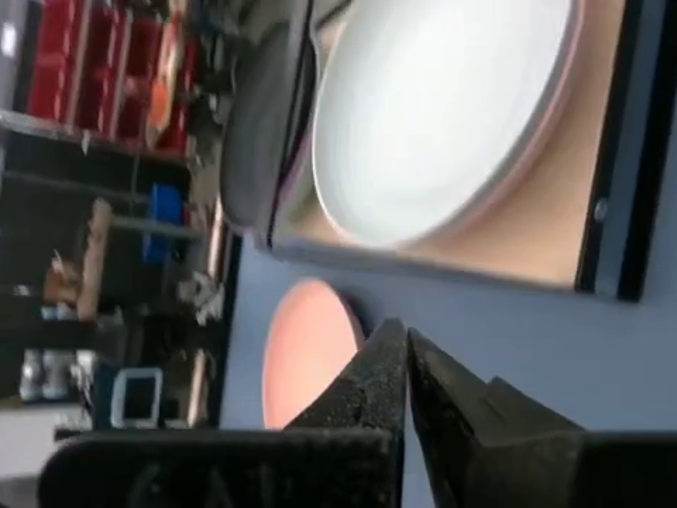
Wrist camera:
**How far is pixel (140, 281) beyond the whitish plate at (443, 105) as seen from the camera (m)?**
3.22

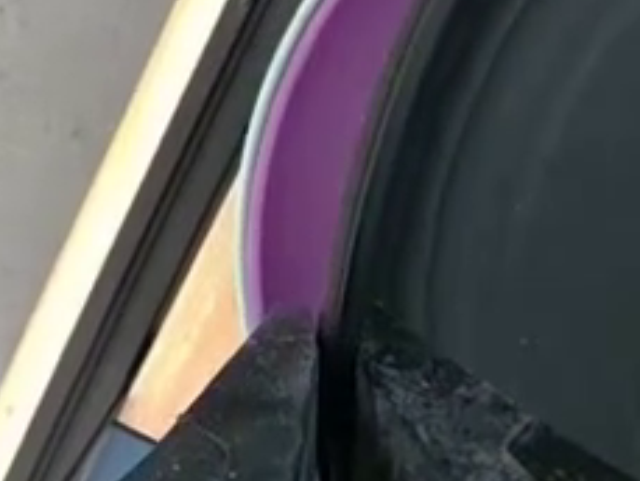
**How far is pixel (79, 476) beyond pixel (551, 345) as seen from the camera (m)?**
0.12

